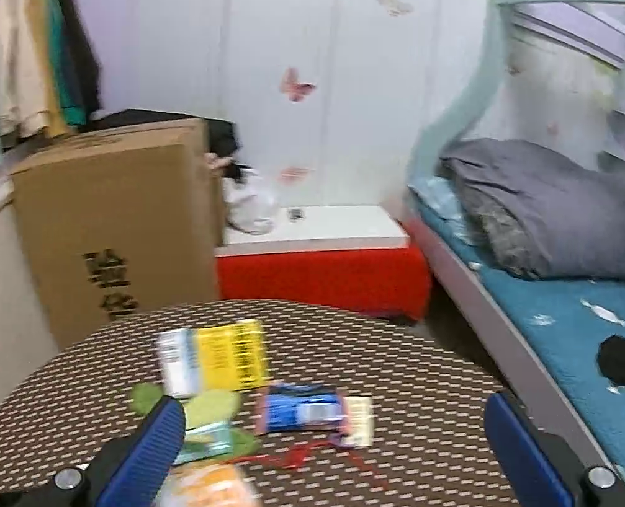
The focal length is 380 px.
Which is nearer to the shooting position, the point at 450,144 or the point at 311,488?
the point at 311,488

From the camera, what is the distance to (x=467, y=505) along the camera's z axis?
0.747ft

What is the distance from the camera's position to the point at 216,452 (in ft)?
0.846

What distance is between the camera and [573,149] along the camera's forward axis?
1561mm

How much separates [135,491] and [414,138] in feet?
5.186

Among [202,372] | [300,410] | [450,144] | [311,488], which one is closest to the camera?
[311,488]

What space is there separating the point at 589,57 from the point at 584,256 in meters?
1.136

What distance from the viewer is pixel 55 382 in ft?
1.043

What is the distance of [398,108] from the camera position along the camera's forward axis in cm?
141.8

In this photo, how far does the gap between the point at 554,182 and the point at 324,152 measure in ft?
2.875

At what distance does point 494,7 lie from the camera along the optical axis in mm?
1194

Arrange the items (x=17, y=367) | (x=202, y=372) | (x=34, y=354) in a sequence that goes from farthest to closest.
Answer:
(x=34, y=354), (x=17, y=367), (x=202, y=372)

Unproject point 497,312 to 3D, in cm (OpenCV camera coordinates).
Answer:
(51.6, 15.8, 96.9)

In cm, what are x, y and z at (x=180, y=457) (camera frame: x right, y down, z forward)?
(-10.3, 15.2, 24.8)

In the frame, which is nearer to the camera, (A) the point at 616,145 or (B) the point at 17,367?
(B) the point at 17,367

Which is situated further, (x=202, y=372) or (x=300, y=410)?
(x=202, y=372)

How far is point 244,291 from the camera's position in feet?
4.224

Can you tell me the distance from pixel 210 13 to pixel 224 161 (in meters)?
0.572

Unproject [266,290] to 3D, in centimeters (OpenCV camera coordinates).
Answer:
(-15.8, 12.5, 130.2)

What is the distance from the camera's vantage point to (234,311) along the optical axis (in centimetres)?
44.1

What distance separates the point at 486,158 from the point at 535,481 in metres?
1.451

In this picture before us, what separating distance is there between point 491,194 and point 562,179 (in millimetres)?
338

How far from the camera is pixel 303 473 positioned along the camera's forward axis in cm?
25.9
